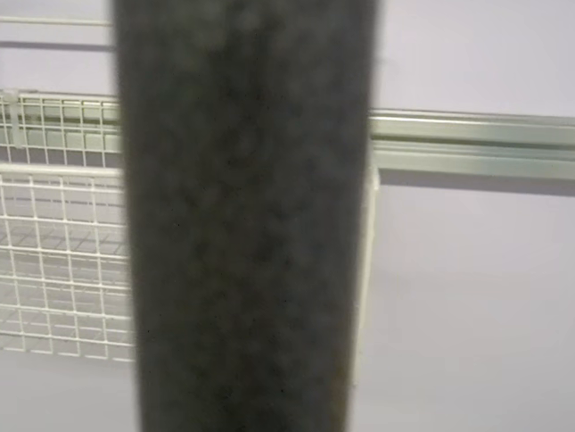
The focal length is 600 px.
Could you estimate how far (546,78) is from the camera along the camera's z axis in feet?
1.238

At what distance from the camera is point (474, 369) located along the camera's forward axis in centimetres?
43.6

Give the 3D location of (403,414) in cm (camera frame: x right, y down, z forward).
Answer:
(8.6, 14.1, 45.1)

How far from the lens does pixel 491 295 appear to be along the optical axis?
1.382ft

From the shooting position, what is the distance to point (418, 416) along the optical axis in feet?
1.475

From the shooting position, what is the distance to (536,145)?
0.371 metres

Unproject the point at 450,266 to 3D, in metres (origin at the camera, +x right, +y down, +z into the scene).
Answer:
(0.109, 0.033, 0.417)

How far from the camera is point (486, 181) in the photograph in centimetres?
40.0

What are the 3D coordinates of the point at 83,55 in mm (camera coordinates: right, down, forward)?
(-133, -95, 388)

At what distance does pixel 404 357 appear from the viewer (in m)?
0.438

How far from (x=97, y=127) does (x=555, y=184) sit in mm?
290

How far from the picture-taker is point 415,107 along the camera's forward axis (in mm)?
385

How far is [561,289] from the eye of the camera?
0.417 metres
